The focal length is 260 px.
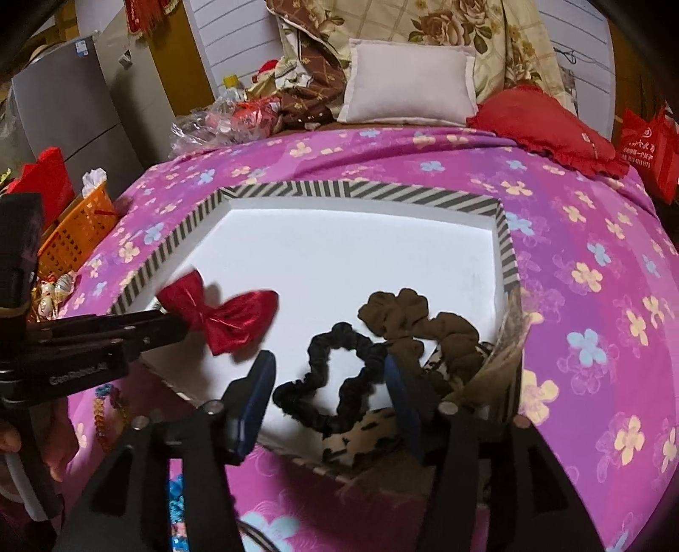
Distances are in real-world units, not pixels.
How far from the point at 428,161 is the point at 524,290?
251 mm

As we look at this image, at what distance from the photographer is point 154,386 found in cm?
17.3

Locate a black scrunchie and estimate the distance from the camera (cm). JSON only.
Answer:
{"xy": [335, 373], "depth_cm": 15.7}

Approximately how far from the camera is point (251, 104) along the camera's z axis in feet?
2.36

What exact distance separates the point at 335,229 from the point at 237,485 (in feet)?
0.75

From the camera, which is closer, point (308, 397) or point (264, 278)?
point (308, 397)

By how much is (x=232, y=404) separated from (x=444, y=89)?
31.85 inches

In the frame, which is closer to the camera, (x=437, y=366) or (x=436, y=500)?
(x=436, y=500)

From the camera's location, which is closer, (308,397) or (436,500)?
(436,500)

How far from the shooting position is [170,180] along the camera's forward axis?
56.4 cm

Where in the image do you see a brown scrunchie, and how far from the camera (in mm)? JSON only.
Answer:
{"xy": [416, 317], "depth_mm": 147}

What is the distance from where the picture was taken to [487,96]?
0.51 metres

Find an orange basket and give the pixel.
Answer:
[72, 237]

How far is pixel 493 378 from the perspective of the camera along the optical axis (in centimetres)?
9.9

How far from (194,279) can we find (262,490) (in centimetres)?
17.3

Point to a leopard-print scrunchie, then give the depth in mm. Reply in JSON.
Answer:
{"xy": [360, 438], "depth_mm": 100}

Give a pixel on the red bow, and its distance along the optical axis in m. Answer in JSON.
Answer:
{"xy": [220, 316], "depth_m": 0.184}

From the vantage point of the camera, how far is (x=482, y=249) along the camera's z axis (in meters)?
0.20

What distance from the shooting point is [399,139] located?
340 millimetres

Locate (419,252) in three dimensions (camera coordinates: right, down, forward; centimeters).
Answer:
(7.7, -3.3, 20.8)

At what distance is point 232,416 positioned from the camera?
70 millimetres

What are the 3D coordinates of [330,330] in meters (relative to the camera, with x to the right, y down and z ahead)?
(0.002, 0.025, 0.163)
